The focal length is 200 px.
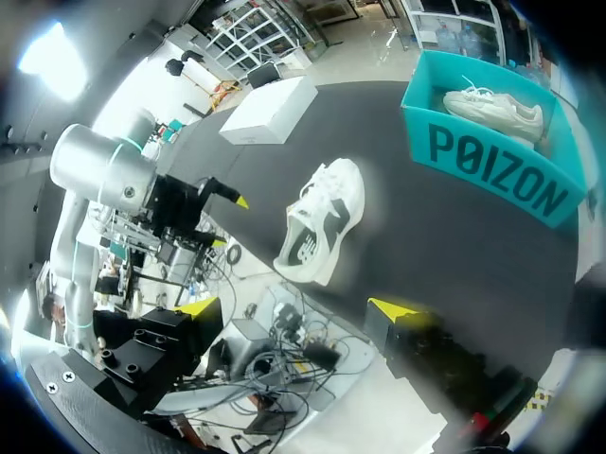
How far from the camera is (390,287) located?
0.331 meters

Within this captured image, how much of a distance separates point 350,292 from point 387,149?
0.342 meters

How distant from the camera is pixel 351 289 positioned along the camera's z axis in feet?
1.217

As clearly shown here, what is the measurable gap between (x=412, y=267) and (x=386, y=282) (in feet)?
0.185

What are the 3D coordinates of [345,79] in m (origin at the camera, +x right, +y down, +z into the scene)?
(0.592, -1.825, 1.888)

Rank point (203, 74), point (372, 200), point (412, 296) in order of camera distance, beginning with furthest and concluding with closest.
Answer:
point (203, 74)
point (372, 200)
point (412, 296)

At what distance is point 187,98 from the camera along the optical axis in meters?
3.569

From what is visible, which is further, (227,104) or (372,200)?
(227,104)

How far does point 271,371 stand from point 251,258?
0.928 metres

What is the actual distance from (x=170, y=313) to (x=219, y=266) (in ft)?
6.300

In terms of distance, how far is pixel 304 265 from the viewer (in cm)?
36.3

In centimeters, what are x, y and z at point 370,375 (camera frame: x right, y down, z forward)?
(39.5, 78.1, 79.9)

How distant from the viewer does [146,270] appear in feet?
10.706

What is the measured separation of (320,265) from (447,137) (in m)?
0.333

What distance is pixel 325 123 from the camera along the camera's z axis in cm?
57.4

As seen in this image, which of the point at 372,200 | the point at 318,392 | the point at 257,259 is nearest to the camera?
the point at 372,200

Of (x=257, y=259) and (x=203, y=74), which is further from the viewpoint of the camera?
(x=203, y=74)

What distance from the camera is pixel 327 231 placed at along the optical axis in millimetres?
366

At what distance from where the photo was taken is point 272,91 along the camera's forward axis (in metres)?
0.663

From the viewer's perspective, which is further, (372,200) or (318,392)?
(318,392)

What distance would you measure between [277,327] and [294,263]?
2.970ft

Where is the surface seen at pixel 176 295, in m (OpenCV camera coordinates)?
(-1.571, 0.867, 2.181)

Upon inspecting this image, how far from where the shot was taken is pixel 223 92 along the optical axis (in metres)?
4.053
